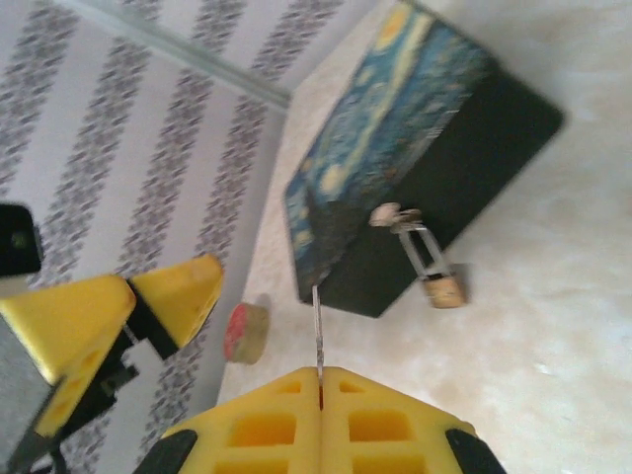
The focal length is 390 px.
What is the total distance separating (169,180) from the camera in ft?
2.620

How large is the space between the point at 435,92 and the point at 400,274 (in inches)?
5.96

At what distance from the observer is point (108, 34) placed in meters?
0.766

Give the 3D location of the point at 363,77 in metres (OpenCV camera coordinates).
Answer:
(0.045, -0.156, 0.369)

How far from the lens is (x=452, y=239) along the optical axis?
0.321m

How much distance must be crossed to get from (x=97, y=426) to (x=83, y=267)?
0.943 ft

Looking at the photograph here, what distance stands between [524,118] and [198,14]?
2.292ft

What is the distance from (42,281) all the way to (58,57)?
419 millimetres

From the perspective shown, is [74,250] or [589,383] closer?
[589,383]

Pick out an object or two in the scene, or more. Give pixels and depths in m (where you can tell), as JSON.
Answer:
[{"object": "starry-night box", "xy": [415, 148], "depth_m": 0.265}, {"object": "padlock", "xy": [443, 288], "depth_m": 0.294}, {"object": "key", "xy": [318, 320]}]

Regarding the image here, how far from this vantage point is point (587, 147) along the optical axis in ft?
0.811

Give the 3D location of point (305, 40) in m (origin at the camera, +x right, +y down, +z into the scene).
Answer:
(-0.021, -0.387, 0.747)

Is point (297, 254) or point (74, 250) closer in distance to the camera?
point (297, 254)

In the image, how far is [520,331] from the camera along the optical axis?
0.252 m

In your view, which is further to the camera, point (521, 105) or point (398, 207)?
point (398, 207)

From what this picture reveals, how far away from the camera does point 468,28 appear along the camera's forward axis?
15.33 inches

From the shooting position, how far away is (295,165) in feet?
2.383

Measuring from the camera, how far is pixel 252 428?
0.072 metres
